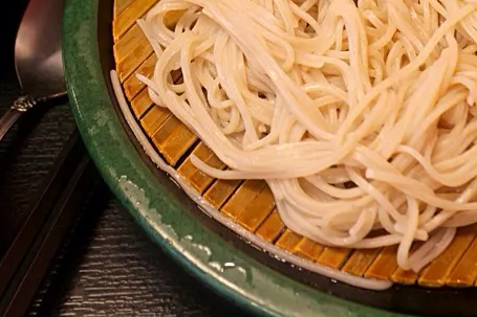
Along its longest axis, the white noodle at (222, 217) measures 102 millimetres.
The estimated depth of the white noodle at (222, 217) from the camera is 312 millimetres.
